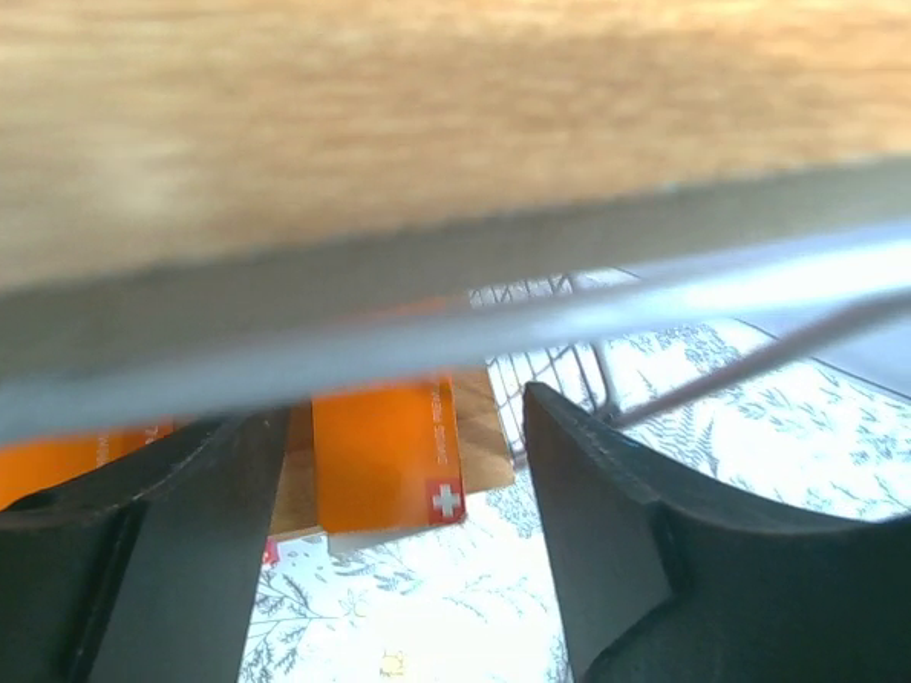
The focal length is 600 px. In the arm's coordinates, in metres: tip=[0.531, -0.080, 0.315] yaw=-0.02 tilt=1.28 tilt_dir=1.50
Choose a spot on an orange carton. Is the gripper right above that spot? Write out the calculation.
Orange carton: at (388, 467)
Spot straight below the gripper: (403, 394)
Error right in the image ~ -0.004 m
Error up in the image ~ -0.018 m
Image right, in the arm's axes = (cos(yaw), sin(yaw)) = (cos(-0.02), sin(-0.02)) = (1.000, -0.020)
Image up, in the arm's axes = (-sin(yaw), cos(yaw)) = (0.020, 1.000)
Move = error right * image right + error up * image up = -0.004 * (1.000, -0.020) + (-0.018) * (0.020, 1.000) = (-0.004, -0.018) m
Target = tip + move = (0.531, -0.080) + (-0.004, -0.018) = (0.527, -0.098) m
Distance to move = sqrt((-0.004)**2 + (-0.018)**2) = 0.018 m
Lined up (within 0.02 m)? 0.018 < 0.02, so yes
